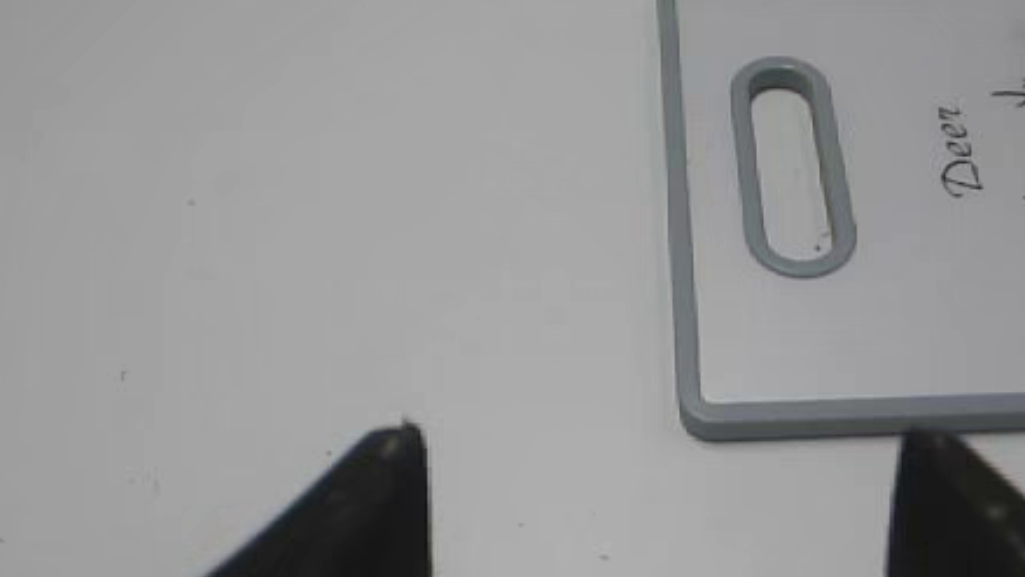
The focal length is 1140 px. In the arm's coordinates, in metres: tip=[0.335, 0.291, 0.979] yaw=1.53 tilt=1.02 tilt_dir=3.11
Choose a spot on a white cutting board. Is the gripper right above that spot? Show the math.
White cutting board: at (909, 360)
Going straight down, the gripper lands: below the image
Error right in the image ≈ 0.084 m
Error up in the image ≈ 0.147 m
Image right, in the arm's axes = (cos(yaw), sin(yaw)) = (cos(1.53), sin(1.53)) = (0.041, 0.999)
Image up, in the arm's axes = (-sin(yaw), cos(yaw)) = (-0.999, 0.041)
Move = error right · image right + error up · image up = 0.084 · (0.041, 0.999) + 0.147 · (-0.999, 0.041) = (-0.143, 0.090) m
Target = tip + move = (0.335, 0.291) + (-0.143, 0.090) = (0.192, 0.381) m
Length of the move = √((-0.143)² + 0.090²) = 0.169 m
Lined up (within 0.02 m)? 0.169 ≥ 0.02, so no
